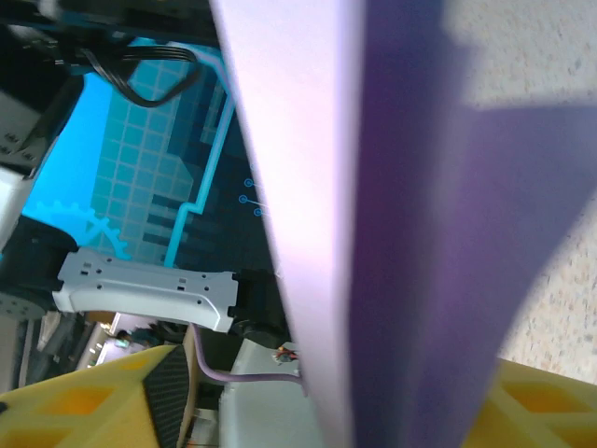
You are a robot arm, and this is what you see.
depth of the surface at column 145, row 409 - 67 millimeters
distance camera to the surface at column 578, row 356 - 220 millimeters
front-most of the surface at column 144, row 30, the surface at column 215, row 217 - The surface at column 144, row 30
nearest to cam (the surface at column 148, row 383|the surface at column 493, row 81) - The surface at column 148, row 383
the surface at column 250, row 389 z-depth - 785 millimeters
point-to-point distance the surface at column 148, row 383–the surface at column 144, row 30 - 111 millimeters
